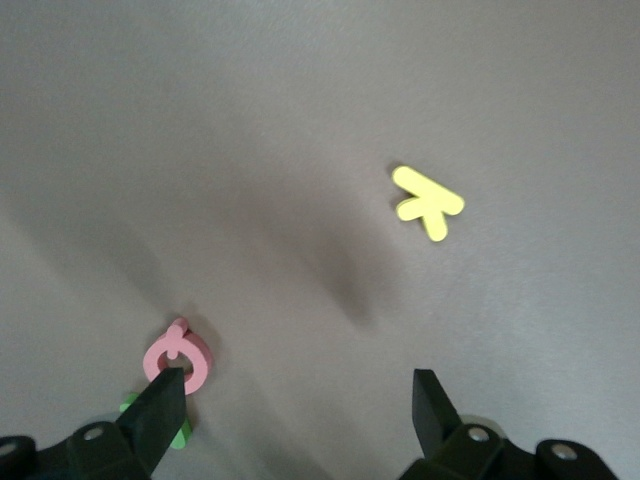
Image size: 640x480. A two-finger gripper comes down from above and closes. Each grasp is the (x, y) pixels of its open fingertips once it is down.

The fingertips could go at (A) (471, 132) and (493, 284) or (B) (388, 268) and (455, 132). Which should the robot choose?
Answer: B

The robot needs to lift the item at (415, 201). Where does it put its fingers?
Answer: [[393, 242], [443, 158]]

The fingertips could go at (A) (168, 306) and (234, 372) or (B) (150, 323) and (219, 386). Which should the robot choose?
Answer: B

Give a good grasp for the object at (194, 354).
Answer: [[138, 326], [225, 387]]

